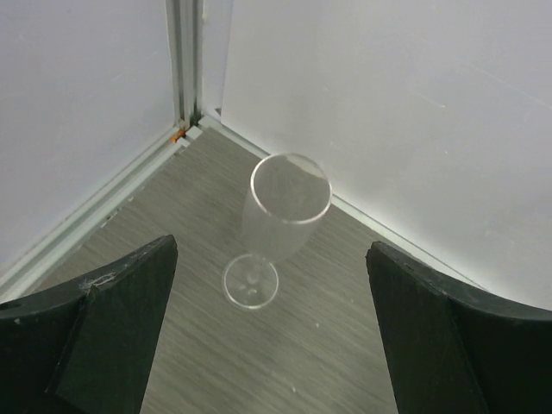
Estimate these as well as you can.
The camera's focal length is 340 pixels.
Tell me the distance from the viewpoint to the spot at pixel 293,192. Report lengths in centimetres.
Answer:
Depth: 22.6 cm.
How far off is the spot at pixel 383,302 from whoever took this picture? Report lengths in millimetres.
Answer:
About 128 mm from the camera.
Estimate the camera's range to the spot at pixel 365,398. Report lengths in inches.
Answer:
About 14.0 in from the camera.
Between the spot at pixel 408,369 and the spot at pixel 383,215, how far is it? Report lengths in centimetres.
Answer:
It comes to 38.3 cm.
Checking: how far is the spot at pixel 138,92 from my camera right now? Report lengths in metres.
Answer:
Its depth is about 0.416 m.
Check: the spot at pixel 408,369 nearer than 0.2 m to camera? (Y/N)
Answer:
Y
